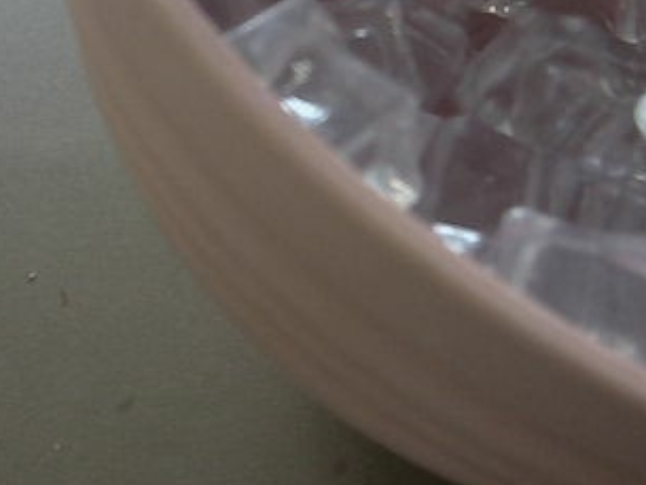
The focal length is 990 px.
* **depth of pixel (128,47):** 11.1 centimeters
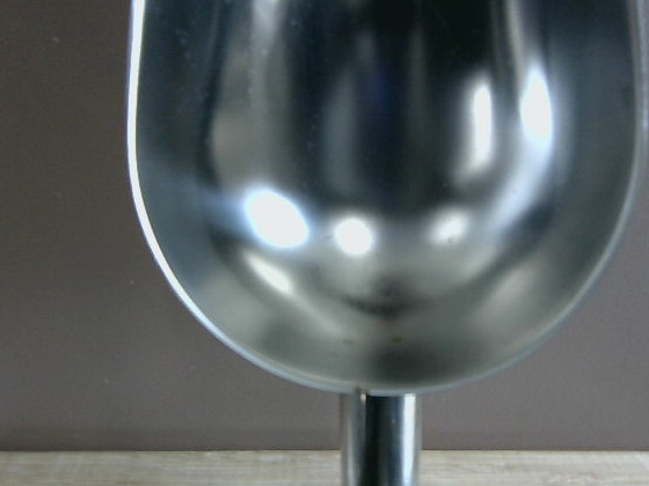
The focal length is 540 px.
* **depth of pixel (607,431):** 22.7 centimeters
